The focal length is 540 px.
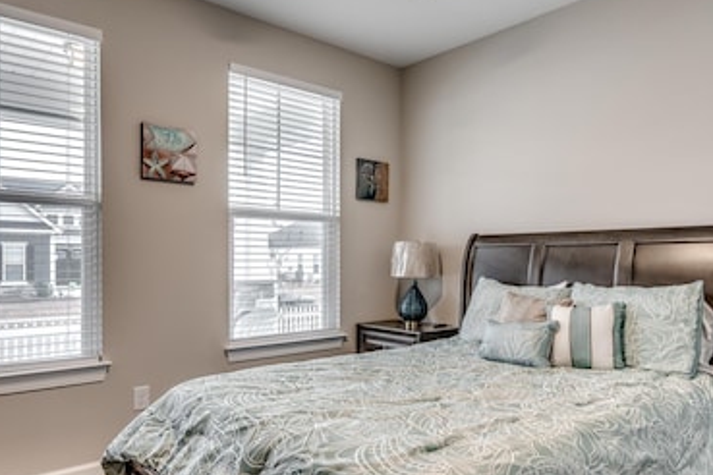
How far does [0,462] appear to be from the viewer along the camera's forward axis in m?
2.73

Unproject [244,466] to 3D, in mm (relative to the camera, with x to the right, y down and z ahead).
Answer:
(-342, 706, 1654)

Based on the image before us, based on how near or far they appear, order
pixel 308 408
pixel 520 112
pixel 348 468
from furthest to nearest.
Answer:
pixel 520 112 > pixel 308 408 > pixel 348 468

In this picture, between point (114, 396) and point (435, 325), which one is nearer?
point (114, 396)

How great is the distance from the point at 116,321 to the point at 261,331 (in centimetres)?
96

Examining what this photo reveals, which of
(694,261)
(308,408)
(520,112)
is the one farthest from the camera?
(520,112)

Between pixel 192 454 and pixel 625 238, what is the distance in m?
2.53

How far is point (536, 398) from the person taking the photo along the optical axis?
2.00 metres

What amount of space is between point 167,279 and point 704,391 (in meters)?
2.87

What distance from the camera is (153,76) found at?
328cm

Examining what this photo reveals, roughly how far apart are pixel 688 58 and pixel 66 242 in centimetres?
352

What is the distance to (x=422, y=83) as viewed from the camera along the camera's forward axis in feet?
14.8

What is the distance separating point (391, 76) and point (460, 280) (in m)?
1.85

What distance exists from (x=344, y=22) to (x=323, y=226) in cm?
145

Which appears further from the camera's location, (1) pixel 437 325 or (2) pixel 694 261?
(1) pixel 437 325

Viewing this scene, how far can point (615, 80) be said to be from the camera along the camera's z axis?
10.7 ft

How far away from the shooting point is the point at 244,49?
12.1 feet

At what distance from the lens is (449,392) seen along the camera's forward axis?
2.10 m

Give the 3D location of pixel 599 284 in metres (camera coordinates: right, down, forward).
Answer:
(1.41, 0.28, 3.09)

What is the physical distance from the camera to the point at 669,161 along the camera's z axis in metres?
3.01

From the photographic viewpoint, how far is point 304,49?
4016 mm

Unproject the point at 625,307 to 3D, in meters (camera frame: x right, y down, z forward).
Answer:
(1.32, 0.35, 2.61)

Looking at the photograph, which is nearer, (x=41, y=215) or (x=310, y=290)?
(x=41, y=215)
